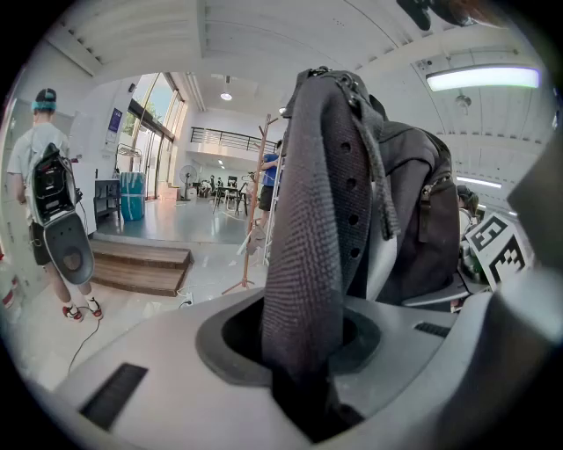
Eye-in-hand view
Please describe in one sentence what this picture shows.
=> A fisheye view of a bright, high-ceilinged indoor space shows dark fabric and a dark bag close to the camera, a person wearing a device on the back standing at the left, and wooden steps, a coat-rack-like stand and a mezzanine in the background.
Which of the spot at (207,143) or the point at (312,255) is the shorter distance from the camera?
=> the point at (312,255)
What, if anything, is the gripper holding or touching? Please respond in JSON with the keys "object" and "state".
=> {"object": "a dark, textured fabric item with a row of round holes", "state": "directly in front of the gripper and apparently in contact with it, although a firm grasp cannot be confirmed"}
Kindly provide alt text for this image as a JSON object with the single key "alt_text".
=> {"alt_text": "Fisheye view of a white industrial-style room, with dark textured fabric in the foreground and a person in a light shirt seen from behind on the left"}
